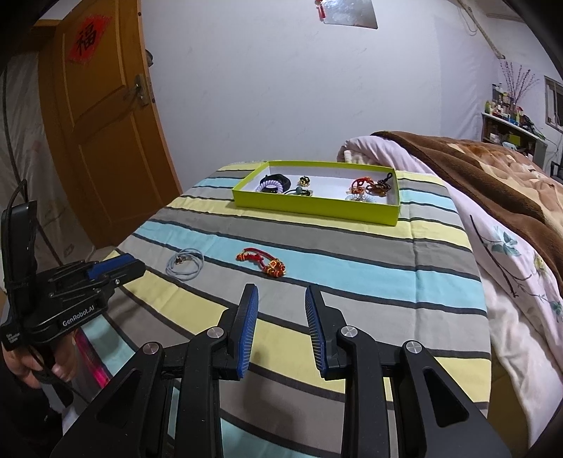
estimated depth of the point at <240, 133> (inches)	48.8
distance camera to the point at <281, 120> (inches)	47.9
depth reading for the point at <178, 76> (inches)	37.3
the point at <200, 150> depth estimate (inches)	50.1
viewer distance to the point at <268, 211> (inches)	14.1
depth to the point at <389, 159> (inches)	22.1
